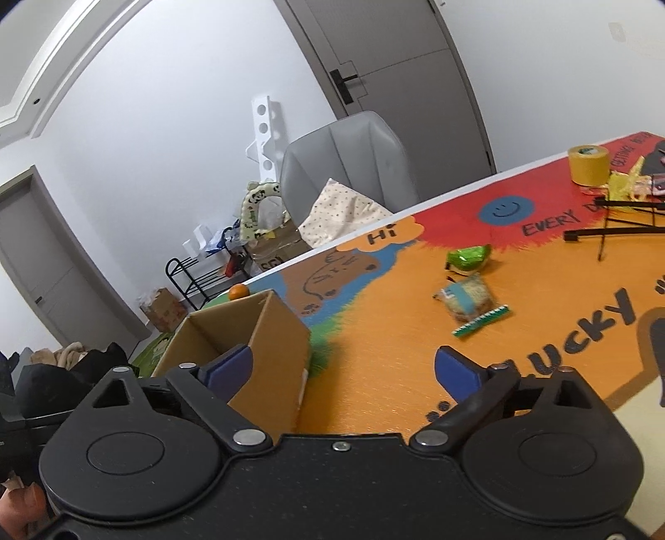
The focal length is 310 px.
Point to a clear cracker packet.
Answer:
(468,299)

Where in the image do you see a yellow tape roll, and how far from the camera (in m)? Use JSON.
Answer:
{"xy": [588, 164], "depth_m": 0.357}

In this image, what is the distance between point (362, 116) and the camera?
39.62 inches

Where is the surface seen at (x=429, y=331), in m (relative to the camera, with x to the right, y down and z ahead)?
(0.097, 0.063, 0.331)

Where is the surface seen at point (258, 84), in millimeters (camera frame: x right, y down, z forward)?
(-514, -1177, 1618)

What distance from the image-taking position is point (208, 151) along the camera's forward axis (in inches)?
72.30

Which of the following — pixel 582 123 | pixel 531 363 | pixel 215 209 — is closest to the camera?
pixel 531 363

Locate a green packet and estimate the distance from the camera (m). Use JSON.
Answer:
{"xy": [469, 257], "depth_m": 0.351}

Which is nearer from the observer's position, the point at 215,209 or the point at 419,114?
the point at 419,114

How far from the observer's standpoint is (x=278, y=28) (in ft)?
4.65

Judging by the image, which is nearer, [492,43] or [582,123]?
[582,123]

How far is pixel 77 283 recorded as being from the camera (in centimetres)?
200.9

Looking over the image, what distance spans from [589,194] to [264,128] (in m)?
1.78

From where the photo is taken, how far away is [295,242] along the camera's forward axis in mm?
1860

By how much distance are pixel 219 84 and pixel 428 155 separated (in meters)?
1.44

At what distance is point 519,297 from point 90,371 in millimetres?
1605

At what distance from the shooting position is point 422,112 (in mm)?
1722

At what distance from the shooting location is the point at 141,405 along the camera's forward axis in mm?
62

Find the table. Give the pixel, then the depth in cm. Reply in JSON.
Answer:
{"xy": [394, 374], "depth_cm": 30.5}

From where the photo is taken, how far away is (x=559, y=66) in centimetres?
68.9

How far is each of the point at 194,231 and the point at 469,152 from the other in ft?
6.57
